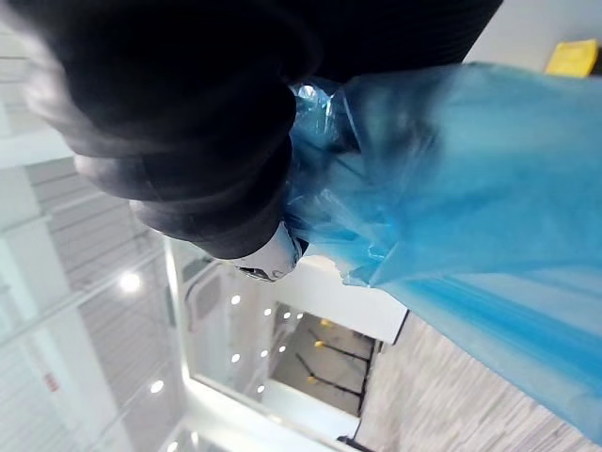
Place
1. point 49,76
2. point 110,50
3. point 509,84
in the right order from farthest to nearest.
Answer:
point 49,76
point 509,84
point 110,50

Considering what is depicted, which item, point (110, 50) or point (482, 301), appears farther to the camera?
point (482, 301)

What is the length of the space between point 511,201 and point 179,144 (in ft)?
0.31

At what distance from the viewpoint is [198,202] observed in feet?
0.32

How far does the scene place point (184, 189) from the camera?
8.9cm

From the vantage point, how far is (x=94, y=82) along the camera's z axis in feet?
0.20

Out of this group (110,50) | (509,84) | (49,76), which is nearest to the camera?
(110,50)

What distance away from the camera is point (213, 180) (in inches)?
3.36

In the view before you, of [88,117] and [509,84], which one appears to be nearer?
[509,84]

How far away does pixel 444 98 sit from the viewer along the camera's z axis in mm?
82

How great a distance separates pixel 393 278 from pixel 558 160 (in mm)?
60

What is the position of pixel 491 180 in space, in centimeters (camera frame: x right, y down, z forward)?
(5.7, -1.6, 8.2)

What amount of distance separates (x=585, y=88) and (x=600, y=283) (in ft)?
0.19

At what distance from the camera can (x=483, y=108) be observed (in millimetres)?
78

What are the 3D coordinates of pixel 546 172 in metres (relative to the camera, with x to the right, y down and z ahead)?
(0.068, -0.017, 0.075)

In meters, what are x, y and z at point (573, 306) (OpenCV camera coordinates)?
(0.083, 0.021, 0.083)

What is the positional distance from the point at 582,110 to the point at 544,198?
0.085 feet

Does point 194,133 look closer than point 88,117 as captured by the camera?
Yes

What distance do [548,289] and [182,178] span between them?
0.12 meters

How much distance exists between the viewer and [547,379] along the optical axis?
6.15 inches

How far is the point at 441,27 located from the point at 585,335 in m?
0.11

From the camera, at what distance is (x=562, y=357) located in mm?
126

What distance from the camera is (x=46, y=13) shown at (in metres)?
0.09
